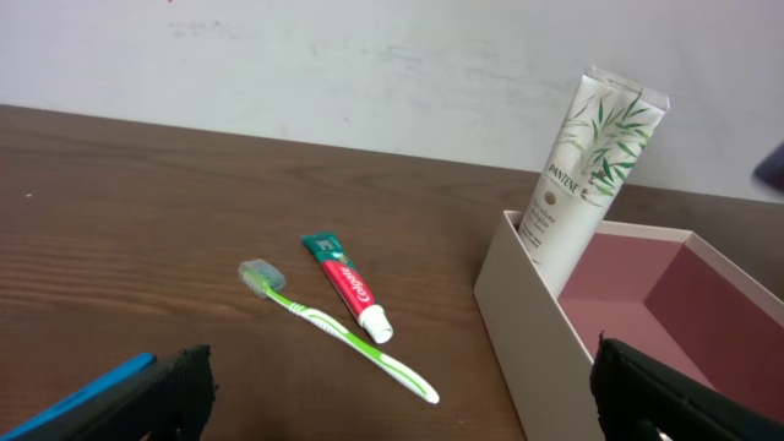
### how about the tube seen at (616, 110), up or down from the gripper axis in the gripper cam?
Up.

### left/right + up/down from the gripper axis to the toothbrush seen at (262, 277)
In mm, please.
108 mm to the left, then 112 mm down.

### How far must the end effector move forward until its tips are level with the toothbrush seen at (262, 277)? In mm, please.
Approximately 200 mm.

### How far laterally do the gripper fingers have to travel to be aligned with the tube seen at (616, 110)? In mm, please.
133 mm to the right.

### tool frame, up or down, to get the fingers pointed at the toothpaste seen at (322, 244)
Down.

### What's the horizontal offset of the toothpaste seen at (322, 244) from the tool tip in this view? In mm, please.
68 mm to the left.

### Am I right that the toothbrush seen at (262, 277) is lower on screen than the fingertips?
No.

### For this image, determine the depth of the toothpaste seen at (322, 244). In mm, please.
Approximately 375 mm.

